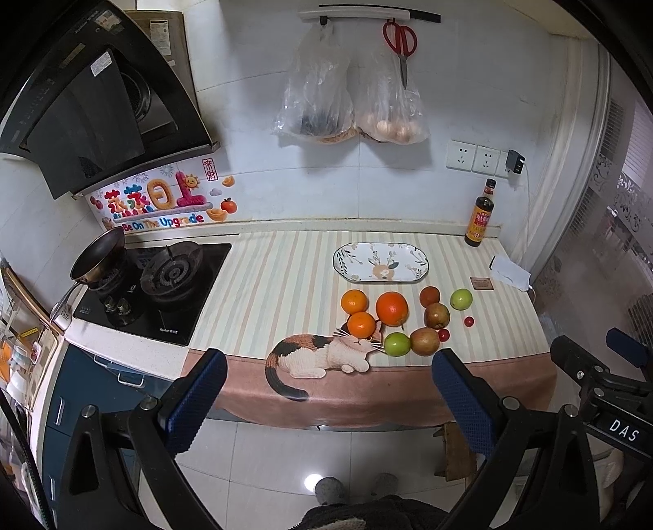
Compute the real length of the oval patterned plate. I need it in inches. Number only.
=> 10.9
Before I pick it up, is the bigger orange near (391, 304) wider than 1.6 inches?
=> yes
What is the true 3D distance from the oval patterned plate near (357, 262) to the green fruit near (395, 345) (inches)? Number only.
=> 11.5
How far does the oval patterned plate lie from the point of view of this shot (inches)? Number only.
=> 28.5
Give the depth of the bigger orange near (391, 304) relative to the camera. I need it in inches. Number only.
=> 21.8
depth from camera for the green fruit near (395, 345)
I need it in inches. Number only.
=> 19.9
